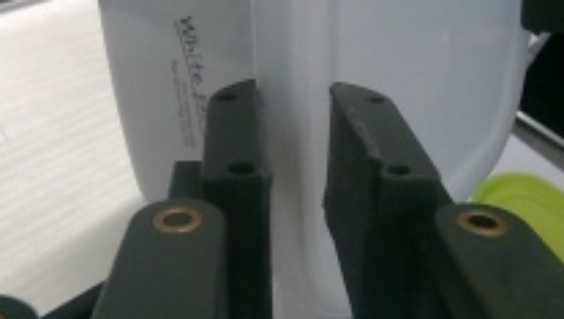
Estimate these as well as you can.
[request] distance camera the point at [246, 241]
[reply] about 0.084 meters
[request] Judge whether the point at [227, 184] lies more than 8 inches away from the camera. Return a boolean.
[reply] false
